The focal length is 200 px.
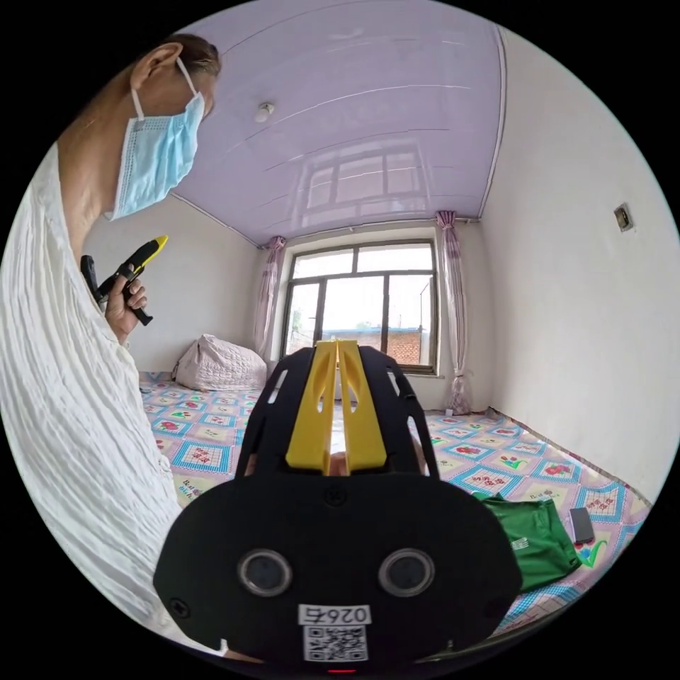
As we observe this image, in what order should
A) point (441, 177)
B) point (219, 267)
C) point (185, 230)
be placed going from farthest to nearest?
point (219, 267) > point (185, 230) > point (441, 177)

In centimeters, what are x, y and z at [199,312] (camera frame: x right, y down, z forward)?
(-220.2, -49.4, 260.7)

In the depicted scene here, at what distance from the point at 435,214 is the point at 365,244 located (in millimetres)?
1231

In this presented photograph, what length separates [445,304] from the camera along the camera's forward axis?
2.365 m

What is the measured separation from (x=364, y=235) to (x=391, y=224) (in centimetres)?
46.3

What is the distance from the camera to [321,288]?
330.1cm

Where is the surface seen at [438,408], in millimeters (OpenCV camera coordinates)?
(1219, 796, 2252)

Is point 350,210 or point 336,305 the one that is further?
point 336,305

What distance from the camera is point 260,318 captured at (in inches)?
127.26

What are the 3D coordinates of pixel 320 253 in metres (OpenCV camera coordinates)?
(-0.383, -1.648, 3.370)

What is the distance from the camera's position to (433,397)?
2.305m

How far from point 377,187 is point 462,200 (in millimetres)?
1160

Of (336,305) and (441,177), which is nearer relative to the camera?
(441,177)

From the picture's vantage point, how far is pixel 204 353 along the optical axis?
2.222 m

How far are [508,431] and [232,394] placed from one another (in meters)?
3.017

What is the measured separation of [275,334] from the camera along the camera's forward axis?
331.8 centimetres

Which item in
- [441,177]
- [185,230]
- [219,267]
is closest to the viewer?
[441,177]

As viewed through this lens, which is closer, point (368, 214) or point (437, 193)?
point (437, 193)

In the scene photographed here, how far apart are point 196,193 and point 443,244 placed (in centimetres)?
359.4

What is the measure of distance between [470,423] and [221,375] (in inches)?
117.39

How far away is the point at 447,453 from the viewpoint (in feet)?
3.427

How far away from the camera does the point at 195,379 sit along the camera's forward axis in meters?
2.076

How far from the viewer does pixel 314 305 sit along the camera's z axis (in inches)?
131.67
